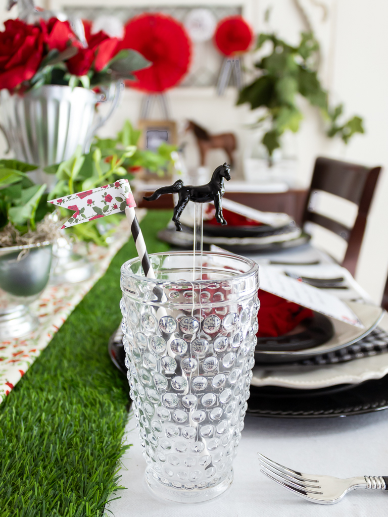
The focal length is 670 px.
### Let me know the depth of the clear glass tumbler. In meters, please. Use a full sentence.
Along the camera's viewing axis, the clear glass tumbler is 0.404 meters out.

### Camera-to-black toy horse figurine seen at <197, 194> range? In meters, please. Use a full sentence.
From where the picture was taken, the black toy horse figurine seen at <197, 194> is about 0.415 meters away.

### Give me the depth of the clear stir stick. In meters, please. Use a full sentence.
The depth of the clear stir stick is 0.434 meters.

